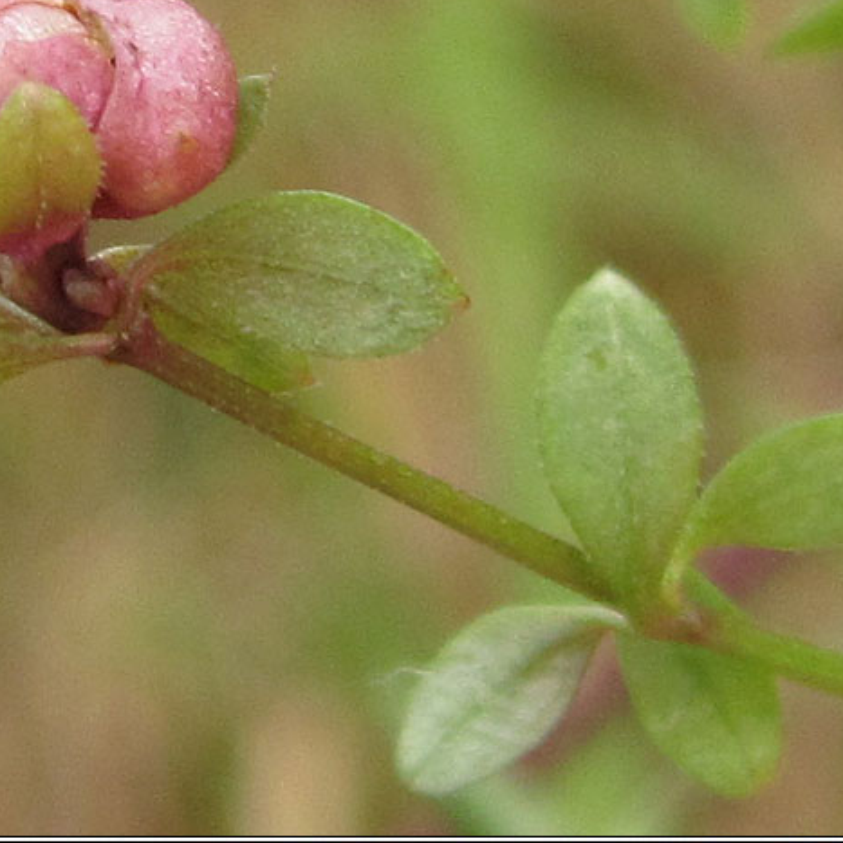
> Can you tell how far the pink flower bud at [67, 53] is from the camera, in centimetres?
About 4.8 cm.
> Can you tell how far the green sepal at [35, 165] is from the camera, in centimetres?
About 4.7 cm.
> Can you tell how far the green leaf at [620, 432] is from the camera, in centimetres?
About 5.5 cm.
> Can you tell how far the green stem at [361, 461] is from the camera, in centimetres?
About 5.0 cm.
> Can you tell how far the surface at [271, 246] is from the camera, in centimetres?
About 5.1 cm.
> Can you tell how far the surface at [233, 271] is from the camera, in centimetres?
About 5.1 cm.
